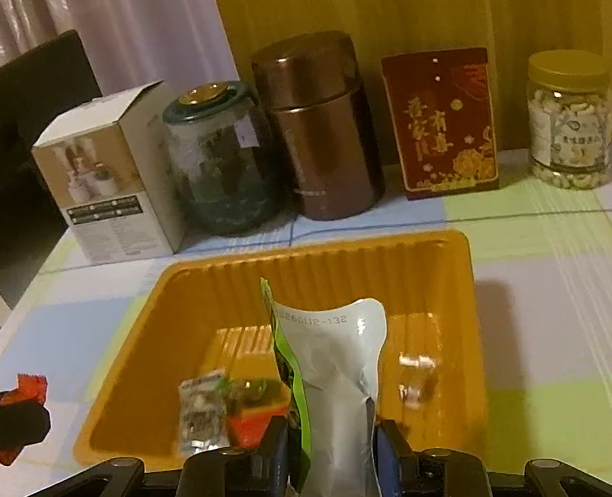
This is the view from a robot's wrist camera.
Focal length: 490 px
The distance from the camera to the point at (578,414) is 28.8 centimeters.
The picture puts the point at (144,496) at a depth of 8.0 centimeters.
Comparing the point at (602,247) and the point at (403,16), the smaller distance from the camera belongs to the point at (602,247).
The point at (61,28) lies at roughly 134.0 centimeters from the camera.
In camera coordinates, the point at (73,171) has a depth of 52.5 centimeters.
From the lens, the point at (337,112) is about 49.1 centimeters away.
